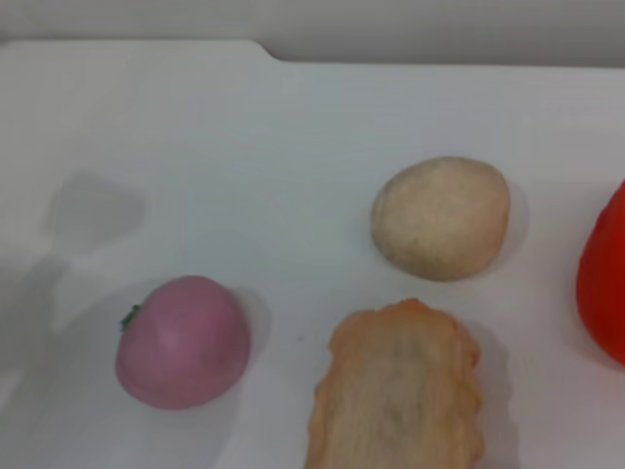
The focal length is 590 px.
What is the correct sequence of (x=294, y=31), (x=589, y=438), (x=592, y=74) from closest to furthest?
(x=589, y=438) → (x=592, y=74) → (x=294, y=31)

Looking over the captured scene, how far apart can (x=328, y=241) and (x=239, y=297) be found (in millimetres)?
57

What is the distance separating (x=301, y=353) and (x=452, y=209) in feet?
0.324

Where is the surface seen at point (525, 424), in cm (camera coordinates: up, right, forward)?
(-7.2, 7.9, 22.9)

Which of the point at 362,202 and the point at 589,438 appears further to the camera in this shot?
the point at 362,202

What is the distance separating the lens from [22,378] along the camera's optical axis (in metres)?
0.348

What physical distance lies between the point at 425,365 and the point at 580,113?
0.585 feet

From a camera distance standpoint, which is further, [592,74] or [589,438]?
[592,74]

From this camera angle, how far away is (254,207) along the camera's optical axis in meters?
0.358

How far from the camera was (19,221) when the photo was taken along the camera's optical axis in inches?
17.73

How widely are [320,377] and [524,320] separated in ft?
0.306

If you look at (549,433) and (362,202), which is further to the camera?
(362,202)

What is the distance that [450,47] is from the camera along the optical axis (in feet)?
1.328

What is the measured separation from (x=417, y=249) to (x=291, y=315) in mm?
77

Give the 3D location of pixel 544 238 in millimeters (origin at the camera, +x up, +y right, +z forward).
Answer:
(-1, 103, 273)

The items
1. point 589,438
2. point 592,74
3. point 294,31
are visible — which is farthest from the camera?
point 294,31

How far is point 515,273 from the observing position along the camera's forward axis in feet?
0.880

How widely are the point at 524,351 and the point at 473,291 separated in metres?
0.036

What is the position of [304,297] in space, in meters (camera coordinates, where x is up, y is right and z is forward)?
(-0.032, -0.008, 0.303)

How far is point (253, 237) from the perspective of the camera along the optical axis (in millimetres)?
343

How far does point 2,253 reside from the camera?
43.4cm

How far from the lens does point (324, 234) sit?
32.3 centimetres

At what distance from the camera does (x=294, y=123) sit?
0.390 meters
